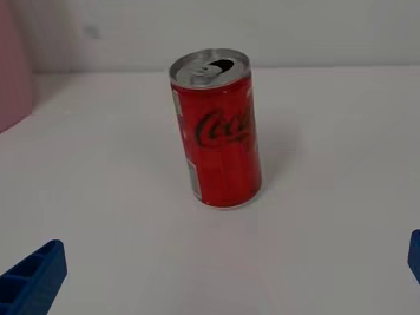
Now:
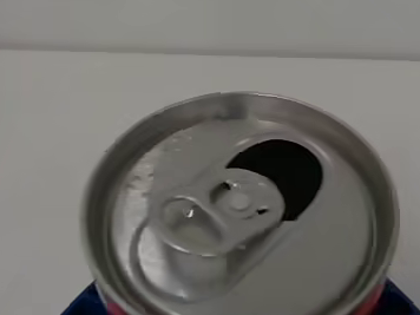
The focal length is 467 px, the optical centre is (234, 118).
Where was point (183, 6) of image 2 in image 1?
[215, 43]
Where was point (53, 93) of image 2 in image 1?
[144, 91]
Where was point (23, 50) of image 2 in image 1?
[123, 73]
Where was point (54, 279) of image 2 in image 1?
[155, 158]
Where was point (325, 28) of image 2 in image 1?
[295, 52]
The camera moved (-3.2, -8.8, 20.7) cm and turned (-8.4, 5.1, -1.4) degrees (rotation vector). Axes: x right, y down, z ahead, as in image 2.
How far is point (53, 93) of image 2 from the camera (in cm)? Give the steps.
In image 1: (144, 91)
Lens distortion: small
With the camera's turn undone = (144, 91) rotated by (8.4, -5.1, 1.4) degrees = (99, 17)
Parallax in y = 17 - 93 = -76 px
Pixels from centre = 17 - 118 = -101 px
Depth = (focal length * move down - pixels from centre * move ahead) / parallax = (467 * (-8.8) - (-101) * 20.7) / (-76) = (-4109.6 - (-2090.7)) / (-76) = -2018.9 / (-76) = 26.6 cm
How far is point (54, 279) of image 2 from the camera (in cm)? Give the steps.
In image 1: (155, 158)
Lens distortion: small
With the camera's turn undone = (155, 158) rotated by (8.4, -5.1, 1.4) degrees = (111, 87)
Parallax in y = 87 - 279 = -192 px
Pixels from centre = 87 - 118 = -31 px
Depth = (focal length * move down - pixels from centre * move ahead) / parallax = (467 * (-8.8) - (-31) * 20.7) / (-192) = (-4109.6 - (-641.7)) / (-192) = -3467.9 / (-192) = 18.1 cm
